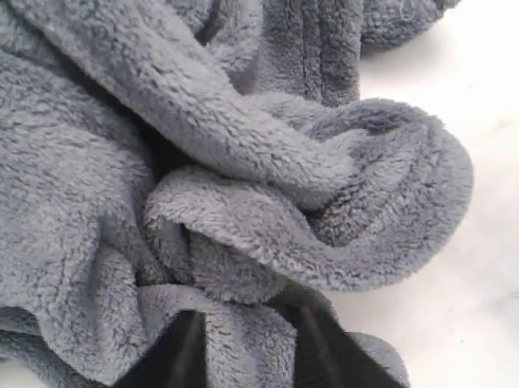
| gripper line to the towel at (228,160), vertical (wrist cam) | 1.6 in up |
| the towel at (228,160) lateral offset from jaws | 0.3 in left |
